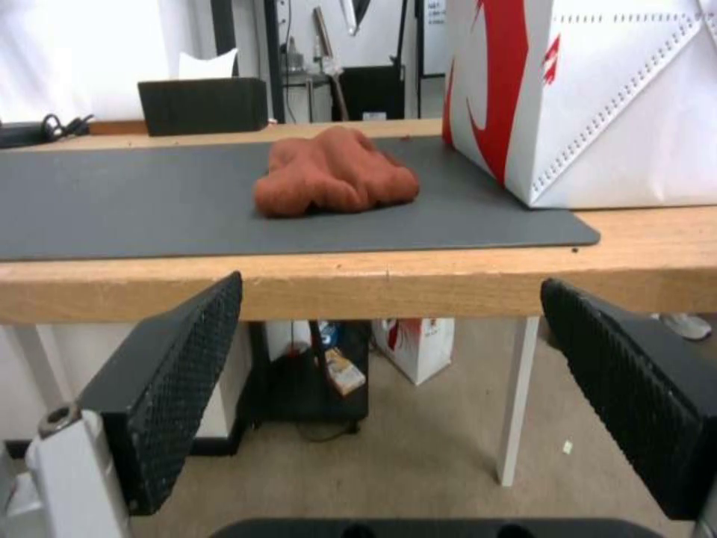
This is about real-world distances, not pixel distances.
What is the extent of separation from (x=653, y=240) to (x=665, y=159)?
7.3cm

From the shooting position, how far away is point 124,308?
21.5cm

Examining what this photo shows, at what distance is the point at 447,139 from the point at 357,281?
364 millimetres

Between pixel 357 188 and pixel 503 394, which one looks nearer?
pixel 357 188

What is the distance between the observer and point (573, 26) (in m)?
0.24

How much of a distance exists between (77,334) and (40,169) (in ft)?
2.36

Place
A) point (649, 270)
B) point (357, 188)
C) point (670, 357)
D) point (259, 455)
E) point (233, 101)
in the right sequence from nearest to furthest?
point (670, 357) < point (649, 270) < point (357, 188) < point (233, 101) < point (259, 455)

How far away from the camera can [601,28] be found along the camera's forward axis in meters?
0.24

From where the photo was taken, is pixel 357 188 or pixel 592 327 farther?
pixel 357 188

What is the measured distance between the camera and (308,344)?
1368mm

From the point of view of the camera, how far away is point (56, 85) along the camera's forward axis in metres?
0.82

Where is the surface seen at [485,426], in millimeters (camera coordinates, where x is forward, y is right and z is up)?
(1212, 421, -382)

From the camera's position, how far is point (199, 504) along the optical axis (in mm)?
1041

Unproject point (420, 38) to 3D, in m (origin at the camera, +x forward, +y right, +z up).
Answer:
(2.359, 0.399, 1.148)

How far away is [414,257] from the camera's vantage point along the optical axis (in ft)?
0.72

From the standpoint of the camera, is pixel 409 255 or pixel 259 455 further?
pixel 259 455

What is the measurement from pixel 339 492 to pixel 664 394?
1.09 meters

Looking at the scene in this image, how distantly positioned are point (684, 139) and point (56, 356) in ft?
4.56

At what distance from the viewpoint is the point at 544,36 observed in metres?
0.24

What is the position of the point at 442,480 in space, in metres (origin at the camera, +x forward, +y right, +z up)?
(1.066, 0.243, -0.456)

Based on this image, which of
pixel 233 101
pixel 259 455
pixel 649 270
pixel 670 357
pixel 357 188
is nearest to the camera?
pixel 670 357

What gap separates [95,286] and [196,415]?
17.2 cm

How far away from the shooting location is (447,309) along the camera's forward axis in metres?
0.21
